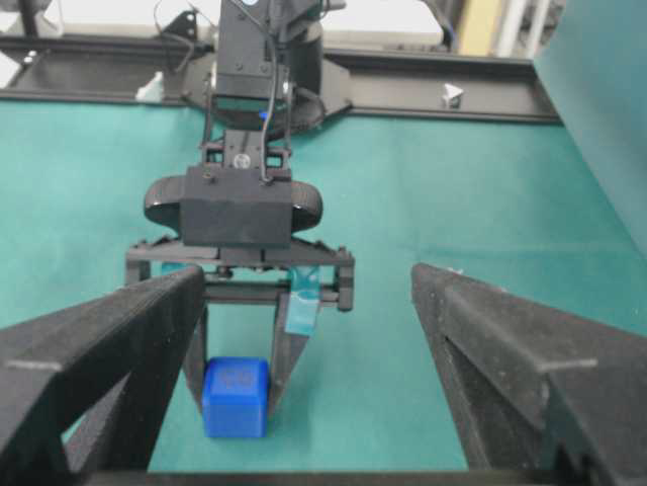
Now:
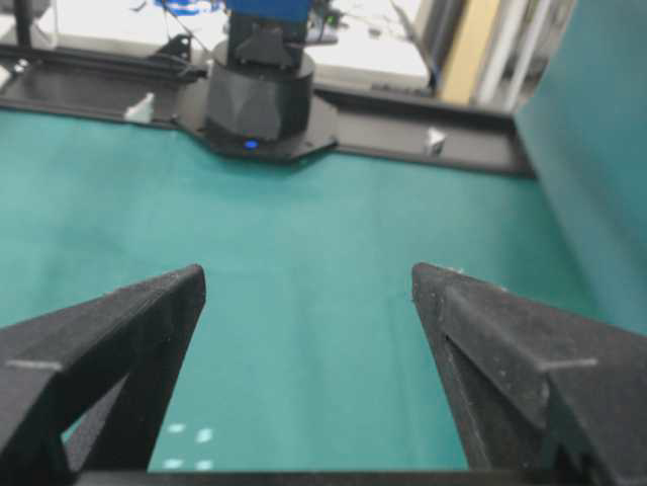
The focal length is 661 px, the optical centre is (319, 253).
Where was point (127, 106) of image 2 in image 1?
[138, 87]
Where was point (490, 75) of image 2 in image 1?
[508, 27]
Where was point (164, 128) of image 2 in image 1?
[176, 105]
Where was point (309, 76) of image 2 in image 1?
[317, 40]
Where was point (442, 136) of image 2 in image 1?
[460, 90]
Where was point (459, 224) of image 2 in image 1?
[484, 177]
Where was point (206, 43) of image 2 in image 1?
[211, 17]
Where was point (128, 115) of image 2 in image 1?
[139, 96]
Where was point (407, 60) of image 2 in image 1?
[420, 19]
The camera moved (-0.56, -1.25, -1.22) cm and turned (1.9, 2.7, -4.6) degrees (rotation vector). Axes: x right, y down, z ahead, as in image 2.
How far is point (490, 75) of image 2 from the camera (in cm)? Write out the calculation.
Match in image 1: (508, 27)
Lens distortion: small
Corrected for the turn = (508, 27) rotated by (-1.9, -2.7, 4.6) degrees = (489, 68)
Disparity in y = 68 - 75 = -7 px, too small to triangulate
Estimated depth ≈ 179.5 cm
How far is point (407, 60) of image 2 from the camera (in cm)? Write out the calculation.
Match in image 1: (420, 19)
Lens distortion: small
Corrected for the turn = (420, 19) rotated by (-1.9, -2.7, 4.6) degrees = (405, 52)
Disparity in y = 52 - 60 = -8 px, too small to triangulate
Estimated depth ≈ 104.9 cm
